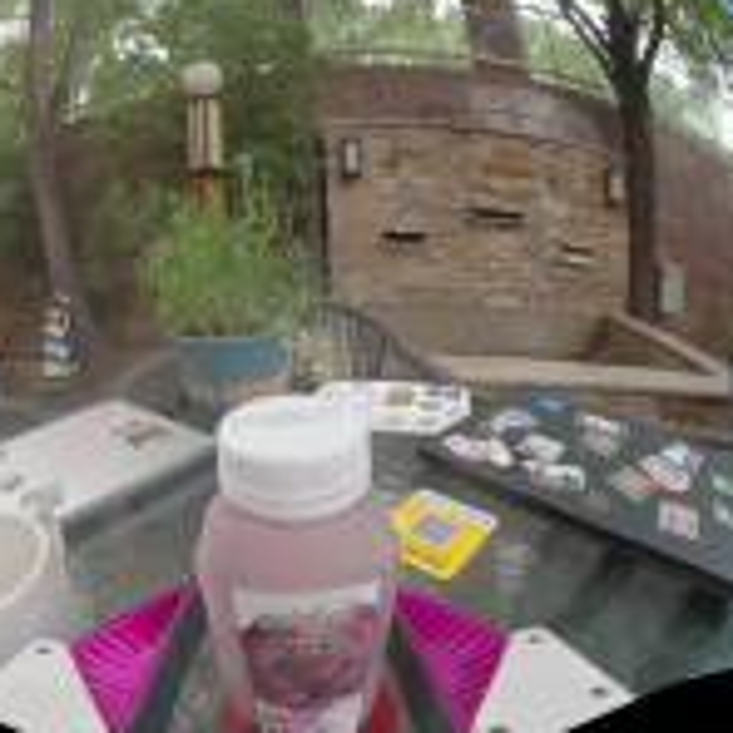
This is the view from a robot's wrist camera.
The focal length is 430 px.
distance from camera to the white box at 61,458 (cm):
35.7
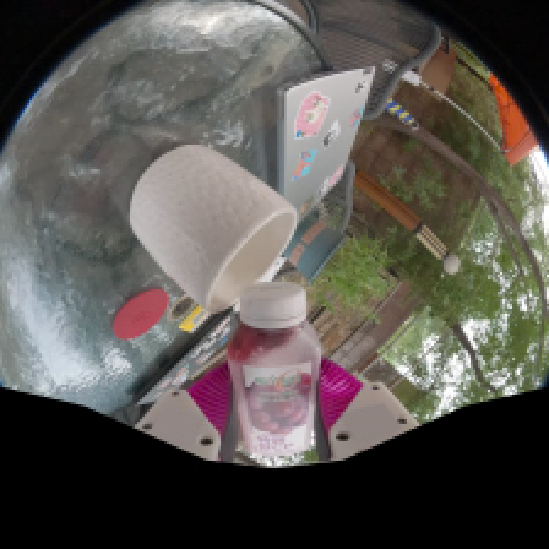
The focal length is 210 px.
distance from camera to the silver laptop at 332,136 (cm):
26.9
